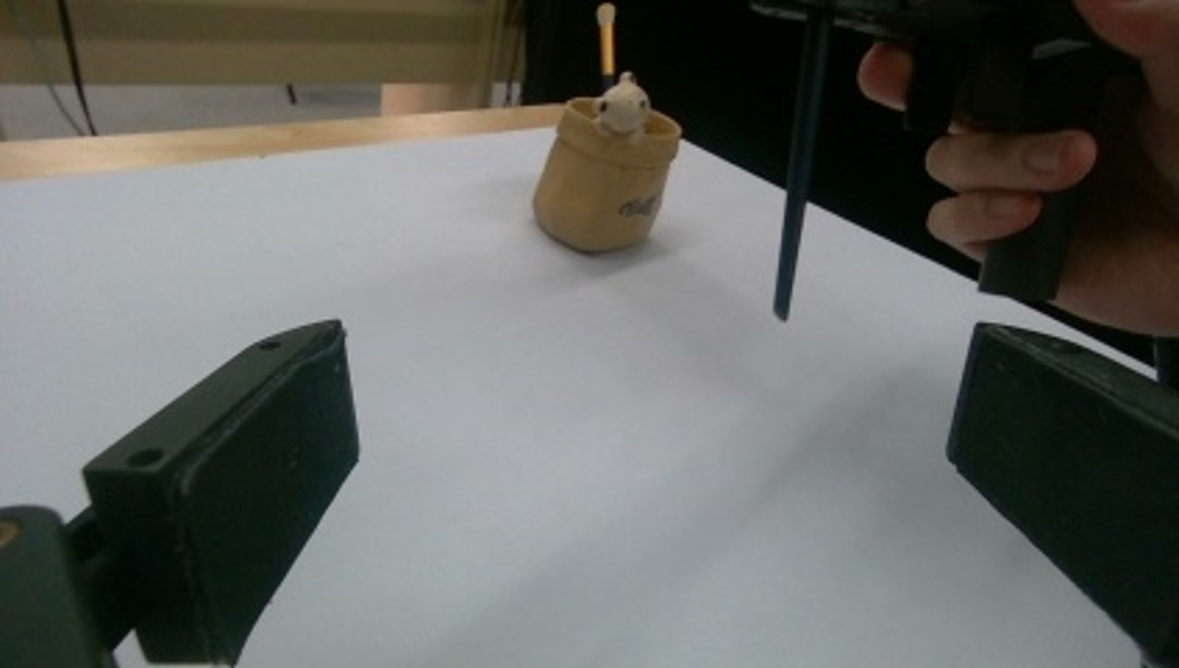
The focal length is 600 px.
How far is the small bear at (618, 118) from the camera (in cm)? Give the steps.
Real size: about 3.0 cm
Edges: (603, 132), (644, 95)
Apparent size = sqrt((644 - 603)^2 + (132 - 95)^2) = 55 px
Distance from the camera = focal length * real size / apparent size = 600 * 3.0 / 55 = 32.7 cm
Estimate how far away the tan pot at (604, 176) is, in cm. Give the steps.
Real size: about 7.4 cm
Edges: (548, 160), (662, 194)
Apparent size = sqrt((662 - 548)^2 + (194 - 160)^2) = 119 px
Distance from the camera = focal length * real size / apparent size = 600 * 7.4 / 119 = 37.3 cm
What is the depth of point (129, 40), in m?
1.228
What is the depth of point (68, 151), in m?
0.371
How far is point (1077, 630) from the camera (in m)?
0.225
